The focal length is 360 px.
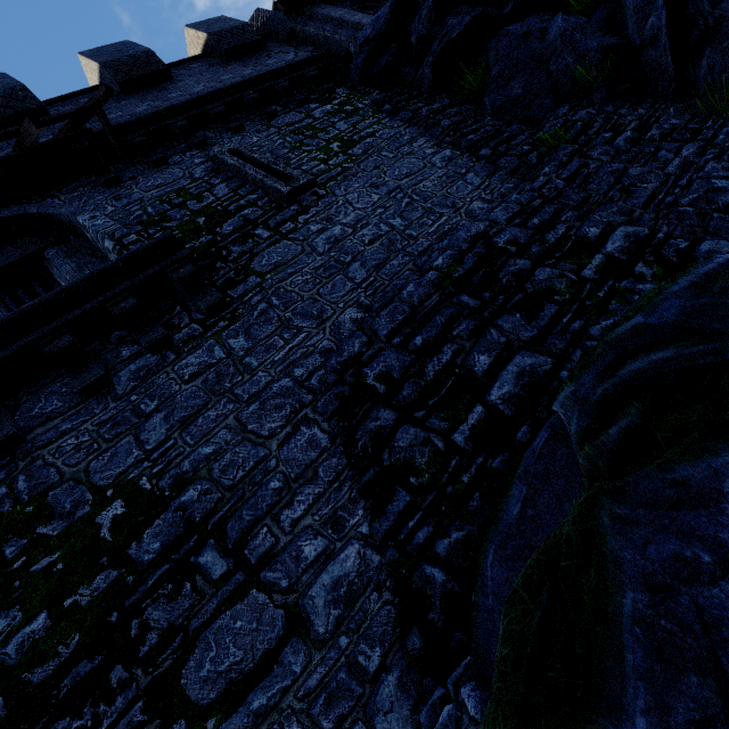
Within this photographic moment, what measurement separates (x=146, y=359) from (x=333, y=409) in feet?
8.51

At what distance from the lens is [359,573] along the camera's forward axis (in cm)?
334

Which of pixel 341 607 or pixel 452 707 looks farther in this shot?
pixel 341 607

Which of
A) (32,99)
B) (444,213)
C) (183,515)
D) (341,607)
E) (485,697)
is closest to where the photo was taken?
(485,697)

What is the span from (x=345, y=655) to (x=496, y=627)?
1274 mm

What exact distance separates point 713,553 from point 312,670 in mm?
2960

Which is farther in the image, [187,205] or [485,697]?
[187,205]

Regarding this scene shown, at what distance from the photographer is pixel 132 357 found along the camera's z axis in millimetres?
4773

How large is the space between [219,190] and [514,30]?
26.7ft

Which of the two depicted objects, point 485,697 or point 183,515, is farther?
point 183,515

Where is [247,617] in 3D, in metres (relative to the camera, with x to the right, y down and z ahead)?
(-1.01, 2.20, 3.16)

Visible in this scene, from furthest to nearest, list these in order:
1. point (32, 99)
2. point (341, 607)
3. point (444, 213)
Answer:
1. point (32, 99)
2. point (444, 213)
3. point (341, 607)

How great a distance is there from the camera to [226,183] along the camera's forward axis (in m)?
7.17

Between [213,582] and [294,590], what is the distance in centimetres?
75

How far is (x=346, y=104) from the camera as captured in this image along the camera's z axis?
928 cm

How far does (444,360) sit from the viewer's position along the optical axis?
4.27m

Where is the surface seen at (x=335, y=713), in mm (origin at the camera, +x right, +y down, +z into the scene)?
(-224, 2690, 2809)

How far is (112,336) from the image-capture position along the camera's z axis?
4977 mm

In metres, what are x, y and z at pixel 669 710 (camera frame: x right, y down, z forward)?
(0.89, 1.01, 1.07)

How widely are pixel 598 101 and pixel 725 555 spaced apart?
32.1 feet

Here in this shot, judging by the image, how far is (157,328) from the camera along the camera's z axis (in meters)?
4.75

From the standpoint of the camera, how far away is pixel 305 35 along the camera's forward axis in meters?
10.8

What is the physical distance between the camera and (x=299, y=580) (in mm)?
3316
